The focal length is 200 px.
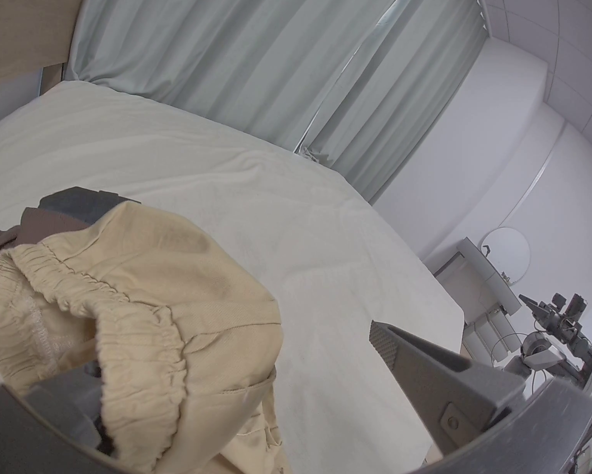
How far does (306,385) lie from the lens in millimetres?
244

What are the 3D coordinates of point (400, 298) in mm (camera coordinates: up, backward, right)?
(-196, -600, 337)

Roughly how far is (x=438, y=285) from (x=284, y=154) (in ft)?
3.976

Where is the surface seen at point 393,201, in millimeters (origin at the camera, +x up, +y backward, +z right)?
(394, -2182, 1129)

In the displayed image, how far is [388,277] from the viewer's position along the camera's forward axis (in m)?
0.659

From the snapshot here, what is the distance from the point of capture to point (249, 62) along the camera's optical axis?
79.7 centimetres

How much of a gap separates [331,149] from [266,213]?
122.2cm

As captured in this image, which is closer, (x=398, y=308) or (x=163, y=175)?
(x=163, y=175)

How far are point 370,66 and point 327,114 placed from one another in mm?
464

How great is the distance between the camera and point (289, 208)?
1.982 feet

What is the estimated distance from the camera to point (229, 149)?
69.9 cm

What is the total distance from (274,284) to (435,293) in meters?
0.937

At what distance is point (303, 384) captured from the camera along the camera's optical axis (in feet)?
0.793

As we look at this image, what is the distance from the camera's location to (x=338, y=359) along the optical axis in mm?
309

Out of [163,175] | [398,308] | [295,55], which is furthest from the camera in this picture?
[295,55]

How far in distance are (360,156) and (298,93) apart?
0.912 m

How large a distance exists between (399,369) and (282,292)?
0.931 feet

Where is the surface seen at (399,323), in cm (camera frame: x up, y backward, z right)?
(-23.4, -49.4, 28.2)

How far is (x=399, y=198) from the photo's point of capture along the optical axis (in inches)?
84.06

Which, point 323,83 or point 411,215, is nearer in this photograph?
point 323,83

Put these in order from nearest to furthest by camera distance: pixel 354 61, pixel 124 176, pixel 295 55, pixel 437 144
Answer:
pixel 124 176 < pixel 295 55 < pixel 354 61 < pixel 437 144

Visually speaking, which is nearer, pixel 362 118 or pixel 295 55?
pixel 295 55

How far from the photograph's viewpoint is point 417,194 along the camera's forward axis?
2.015 m
